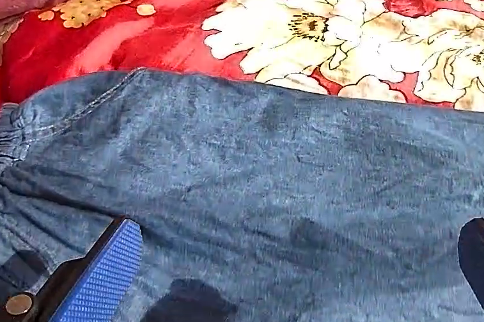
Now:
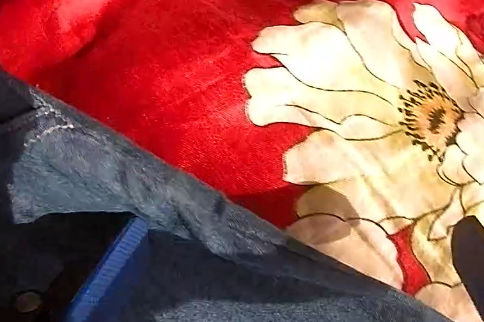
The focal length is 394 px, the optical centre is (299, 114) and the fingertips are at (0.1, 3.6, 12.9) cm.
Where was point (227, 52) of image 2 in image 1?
[191, 35]
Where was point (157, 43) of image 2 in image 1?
[154, 48]
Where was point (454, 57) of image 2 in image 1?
out of view
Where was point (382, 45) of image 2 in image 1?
[267, 6]
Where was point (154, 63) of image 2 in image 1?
[158, 54]
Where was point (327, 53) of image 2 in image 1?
[240, 19]
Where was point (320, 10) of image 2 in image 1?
[228, 3]
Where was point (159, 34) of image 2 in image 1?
[152, 45]
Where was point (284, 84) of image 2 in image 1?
[225, 38]
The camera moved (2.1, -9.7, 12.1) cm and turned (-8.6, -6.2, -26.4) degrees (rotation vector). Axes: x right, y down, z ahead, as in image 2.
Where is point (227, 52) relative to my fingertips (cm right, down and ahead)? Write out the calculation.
Match in image 1: (191, 35)
Lens distortion: small
With the camera's turn undone = (191, 35) rotated by (8.6, 6.2, 26.4) degrees = (291, -57)
Disparity in y = -57 - 52 = -109 px
Pixels from centre = -57 - 114 = -171 px
Depth = (focal length * move down - pixels from centre * move ahead) / disparity = (394 * (-9.7) - (-171) * 12.1) / (-109) = (-3821.8 - (-2069.1)) / (-109) = -1752.7 / (-109) = 16.1 cm
Right of the camera = (x - centre x) * depth / focal length = (227 - 299) * 16.1 / 394 = -2.9 cm
Down from the camera = (y - centre y) * depth / focal length = (52 - 114) * 16.1 / 394 = -2.5 cm
Offset = (right, down, depth) - fingertips = (-2.9, -2.5, 16.1) - (0.1, 3.6, 12.9) = (-3.0, -6.1, 3.2) cm
Between the fingers? no
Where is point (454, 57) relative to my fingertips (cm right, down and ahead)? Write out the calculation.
Match in image 1: out of view, so can't triangulate
Depth by eye ≈ 19.5 cm
Right of the camera ≈ 8.2 cm
Down from the camera ≈ -3.0 cm
Offset = (right, down, depth) - fingertips = (8.2, -3.0, 19.5) - (0.1, 3.6, 12.9) = (8.1, -6.6, 6.6) cm
Between the fingers? no
